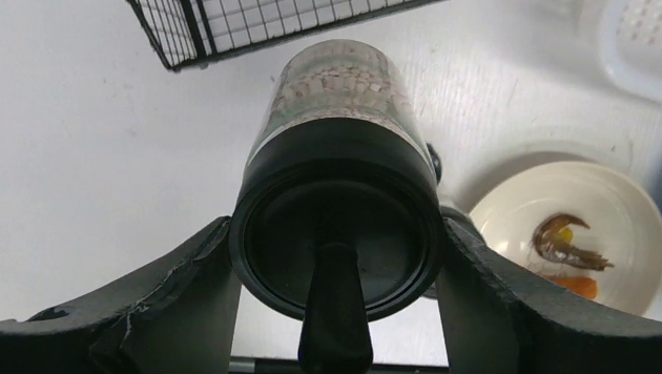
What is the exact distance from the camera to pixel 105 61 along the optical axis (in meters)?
0.378

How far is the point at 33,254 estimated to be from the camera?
43.4 cm

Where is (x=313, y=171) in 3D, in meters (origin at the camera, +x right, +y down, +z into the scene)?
(-0.004, -0.004, 0.115)

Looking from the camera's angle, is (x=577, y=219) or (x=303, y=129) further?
(x=577, y=219)

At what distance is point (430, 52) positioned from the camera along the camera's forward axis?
0.370 m

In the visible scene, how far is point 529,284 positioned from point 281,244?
2.48 inches

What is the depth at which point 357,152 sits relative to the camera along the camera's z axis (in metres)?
0.117

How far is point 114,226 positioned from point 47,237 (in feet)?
0.212

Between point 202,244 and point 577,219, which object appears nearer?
point 202,244

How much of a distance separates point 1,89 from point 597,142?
1.690 ft

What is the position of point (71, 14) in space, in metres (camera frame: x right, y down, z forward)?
(-0.210, -0.140, 0.368)

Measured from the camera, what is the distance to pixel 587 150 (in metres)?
0.393

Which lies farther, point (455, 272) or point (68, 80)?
point (68, 80)

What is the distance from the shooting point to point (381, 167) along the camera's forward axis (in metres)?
0.115

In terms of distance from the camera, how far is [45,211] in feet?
1.379

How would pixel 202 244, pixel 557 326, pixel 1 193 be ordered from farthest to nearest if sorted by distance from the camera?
pixel 1 193
pixel 202 244
pixel 557 326

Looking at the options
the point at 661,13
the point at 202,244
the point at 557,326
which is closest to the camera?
the point at 557,326

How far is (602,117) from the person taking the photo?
0.384 metres

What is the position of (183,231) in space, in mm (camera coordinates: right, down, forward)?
(-135, 41, 423)

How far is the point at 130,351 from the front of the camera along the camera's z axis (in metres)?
0.070

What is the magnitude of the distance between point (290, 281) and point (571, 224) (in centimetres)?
36.2

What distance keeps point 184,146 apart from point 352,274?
323 millimetres

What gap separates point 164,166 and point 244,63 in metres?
0.116
